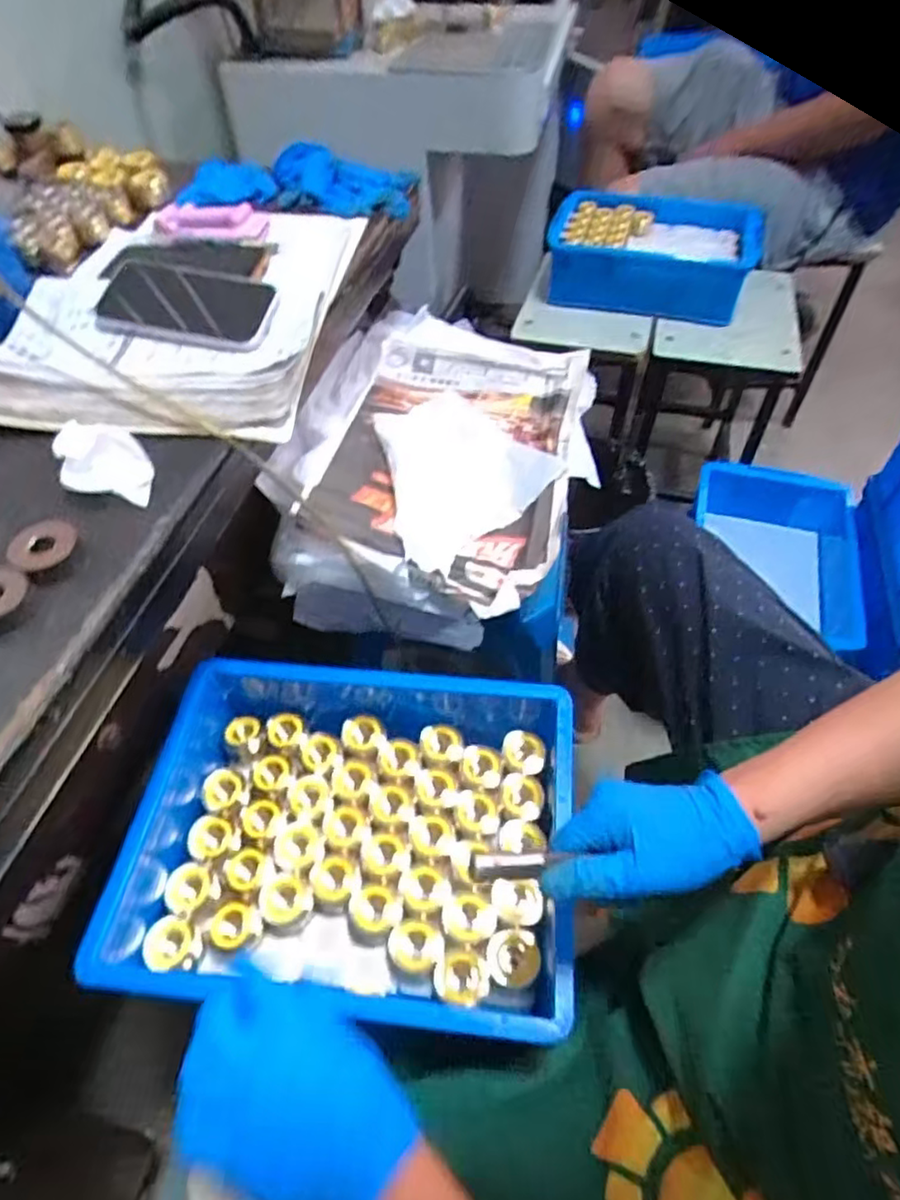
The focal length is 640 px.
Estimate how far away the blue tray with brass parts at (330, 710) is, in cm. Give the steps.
Edges: (77, 947), (573, 944)
Actual size ≈ 41.1 cm
Size in pixels = √((573 − 77)² + (947 − 944)²) = 496 px
Distance = focal length × actual size / size in pixels = 640 × 41.1 / 496 = 53.0 cm
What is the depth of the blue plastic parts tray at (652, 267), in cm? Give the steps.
Edges: (546, 236), (761, 260)
Actual size ≈ 39.4 cm
Size in pixels = √((761 − 546)² + (260 − 236)²) = 216 px
Distance = focal length × actual size / size in pixels = 640 × 39.4 / 216 = 116.7 cm
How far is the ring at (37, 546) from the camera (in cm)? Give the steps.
Edges: (6, 561), (78, 531)
Actual size ≈ 4.9 cm
Size in pixels = √((78 − 6)² + (561 − 531)²) = 78 px
Distance = focal length × actual size / size in pixels = 640 × 4.9 / 78 = 40.2 cm
